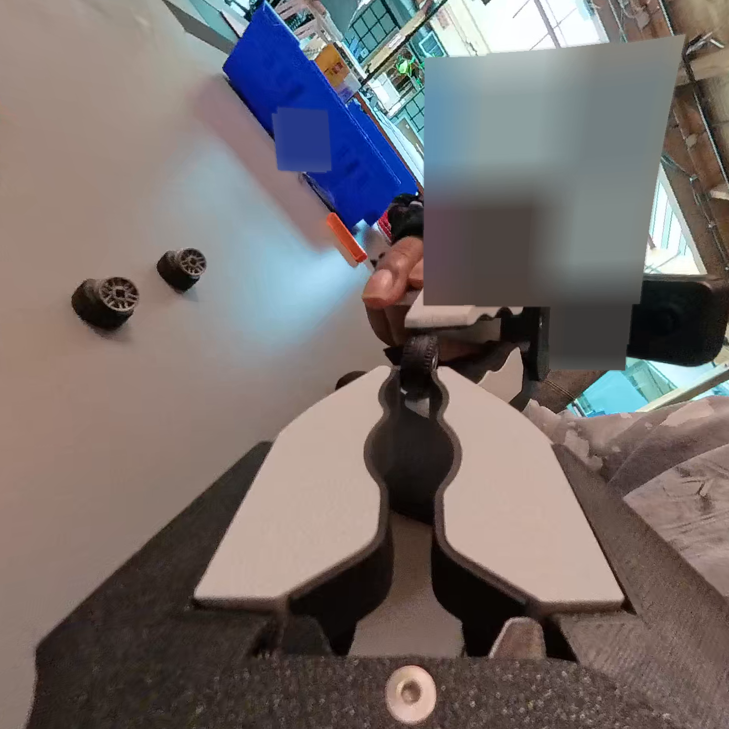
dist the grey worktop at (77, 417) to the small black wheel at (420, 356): 5.1 inches
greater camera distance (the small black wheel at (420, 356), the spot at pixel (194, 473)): the spot at pixel (194, 473)
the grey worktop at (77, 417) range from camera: 6.7 inches
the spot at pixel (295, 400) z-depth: 11.3 inches
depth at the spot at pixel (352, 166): 26.5 inches
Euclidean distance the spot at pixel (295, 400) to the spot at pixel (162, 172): 7.5 inches
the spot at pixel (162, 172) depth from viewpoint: 13.2 inches
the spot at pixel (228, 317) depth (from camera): 11.2 inches
